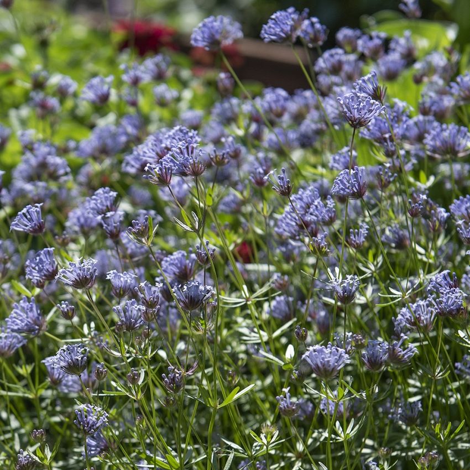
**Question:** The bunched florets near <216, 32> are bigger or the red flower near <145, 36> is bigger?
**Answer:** the red flower

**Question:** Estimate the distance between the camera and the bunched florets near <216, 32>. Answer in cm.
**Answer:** 64.9 cm

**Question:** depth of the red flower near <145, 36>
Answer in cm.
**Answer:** 107.2 cm

